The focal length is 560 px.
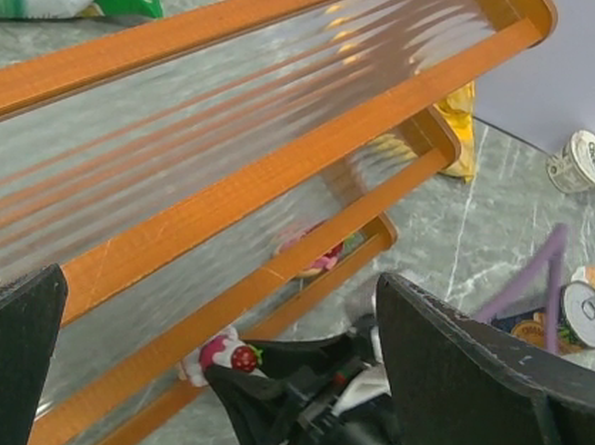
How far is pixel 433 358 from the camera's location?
0.350ft

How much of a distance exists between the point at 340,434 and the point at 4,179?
228 millimetres

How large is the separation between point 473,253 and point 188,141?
560mm

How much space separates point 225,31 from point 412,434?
227mm

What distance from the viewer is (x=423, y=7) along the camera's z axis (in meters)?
0.391

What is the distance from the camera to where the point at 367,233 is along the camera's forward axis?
0.648 meters

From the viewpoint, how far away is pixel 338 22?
33.8 cm

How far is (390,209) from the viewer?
703 millimetres

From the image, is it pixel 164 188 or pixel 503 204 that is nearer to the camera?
pixel 164 188

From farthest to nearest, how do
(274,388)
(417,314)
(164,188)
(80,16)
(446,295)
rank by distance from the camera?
(446,295) > (80,16) > (274,388) > (164,188) > (417,314)

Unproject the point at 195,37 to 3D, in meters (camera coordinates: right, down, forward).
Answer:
(-0.051, -0.092, 0.272)

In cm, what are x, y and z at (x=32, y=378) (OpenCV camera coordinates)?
(-6.1, 3.6, 12.3)

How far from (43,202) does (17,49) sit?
15.78 inches

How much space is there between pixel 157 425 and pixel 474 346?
16.32 inches

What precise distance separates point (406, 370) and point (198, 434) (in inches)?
16.17

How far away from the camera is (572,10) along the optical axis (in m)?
0.691

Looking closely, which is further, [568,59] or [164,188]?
[568,59]

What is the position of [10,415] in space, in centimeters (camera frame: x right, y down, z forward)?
(-6.0, 4.1, 11.1)

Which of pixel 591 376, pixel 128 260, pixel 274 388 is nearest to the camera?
pixel 591 376

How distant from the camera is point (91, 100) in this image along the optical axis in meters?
0.240

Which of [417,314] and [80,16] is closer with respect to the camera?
[417,314]

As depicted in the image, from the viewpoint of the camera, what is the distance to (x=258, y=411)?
36.8 centimetres

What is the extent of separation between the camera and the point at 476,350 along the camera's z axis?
0.305 feet
